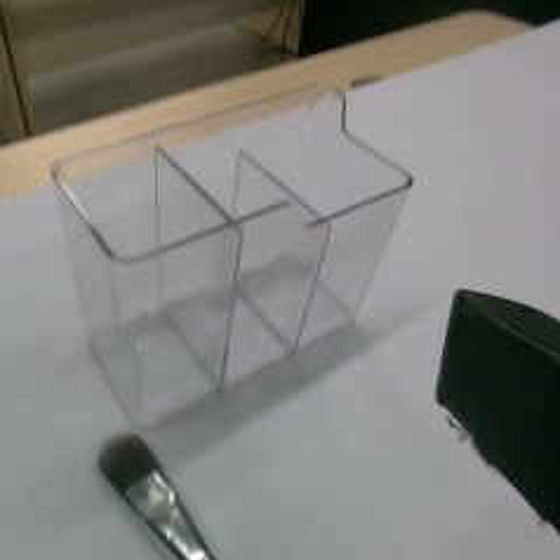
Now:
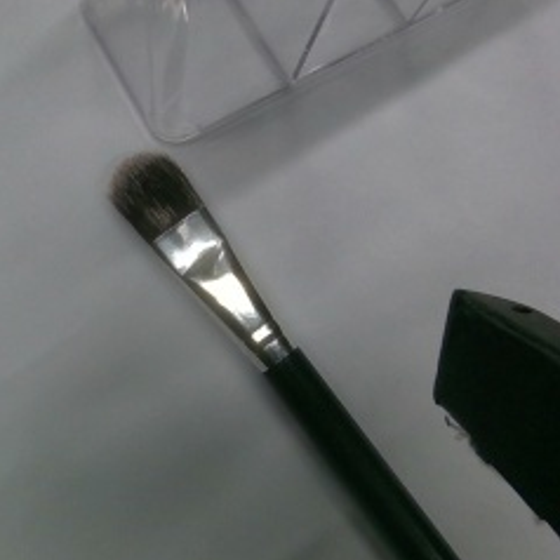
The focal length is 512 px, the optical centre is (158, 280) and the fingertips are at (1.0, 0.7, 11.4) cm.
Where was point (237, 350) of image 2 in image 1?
out of view
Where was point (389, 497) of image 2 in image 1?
out of view
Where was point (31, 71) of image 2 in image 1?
[51, 381]
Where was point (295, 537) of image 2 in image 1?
out of view
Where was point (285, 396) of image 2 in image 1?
out of view
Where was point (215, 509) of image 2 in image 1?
out of view
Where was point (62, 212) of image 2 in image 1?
[61, 474]
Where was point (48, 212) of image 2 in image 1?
[51, 474]
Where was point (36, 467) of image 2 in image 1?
out of view
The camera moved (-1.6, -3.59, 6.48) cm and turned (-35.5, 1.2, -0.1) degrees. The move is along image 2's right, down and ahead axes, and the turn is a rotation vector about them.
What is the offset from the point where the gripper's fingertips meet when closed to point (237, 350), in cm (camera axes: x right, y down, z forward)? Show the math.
Match in image 1: out of view, so can't triangulate
Depth by eye ≈ 14.2 cm
Right of the camera = (x − centre x) × depth ÷ focal length = (237 − 158) × 14.2 ÷ 512 = 2.2 cm
Down from the camera = (y − centre y) × depth ÷ focal length = (350 − 280) × 14.2 ÷ 512 = 1.9 cm
Offset = (right, down, depth) − fingertips = (2.2, 1.9, 14.2) − (1.0, 0.7, 11.4) = (1.2, 1.2, 2.8) cm
Between the fingers? no
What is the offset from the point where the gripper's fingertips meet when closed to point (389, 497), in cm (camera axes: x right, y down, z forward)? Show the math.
Match in image 1: out of view, so can't triangulate
Depth by eye ≈ 13.1 cm
Right of the camera = (x − centre x) × depth ÷ focal length = (389 − 158) × 13.1 ÷ 512 = 5.9 cm
Down from the camera = (y − centre y) × depth ÷ focal length = (497 − 280) × 13.1 ÷ 512 = 5.6 cm
Offset = (right, down, depth) − fingertips = (5.9, 5.6, 13.1) − (1.0, 0.7, 11.4) = (4.9, 4.9, 1.7) cm
Between the fingers? no
